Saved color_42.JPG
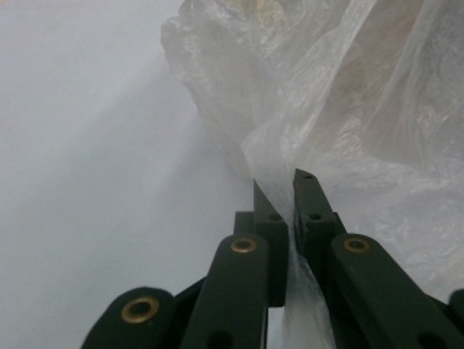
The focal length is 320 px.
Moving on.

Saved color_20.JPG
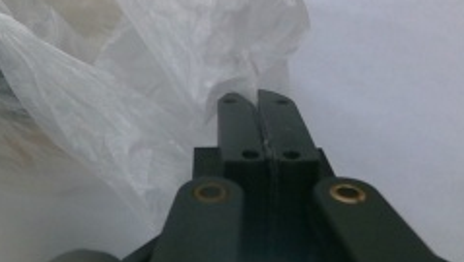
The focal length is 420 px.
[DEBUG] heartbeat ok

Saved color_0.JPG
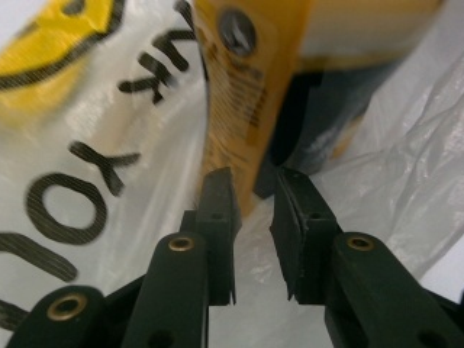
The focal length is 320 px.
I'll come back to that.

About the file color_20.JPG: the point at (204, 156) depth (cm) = 9.1
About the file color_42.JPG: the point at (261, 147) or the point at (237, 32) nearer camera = point at (261, 147)
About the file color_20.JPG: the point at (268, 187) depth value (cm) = 8.4
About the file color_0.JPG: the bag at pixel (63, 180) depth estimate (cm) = 17.5
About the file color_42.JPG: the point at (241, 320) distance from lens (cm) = 5.1
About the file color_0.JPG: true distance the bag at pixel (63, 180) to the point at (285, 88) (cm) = 15.0
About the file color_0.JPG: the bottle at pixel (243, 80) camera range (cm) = 7.8
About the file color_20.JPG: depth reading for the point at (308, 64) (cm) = 28.9
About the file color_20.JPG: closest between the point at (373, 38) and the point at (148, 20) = point at (148, 20)
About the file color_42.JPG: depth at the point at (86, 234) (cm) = 16.6
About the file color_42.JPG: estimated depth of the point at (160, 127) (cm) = 20.8
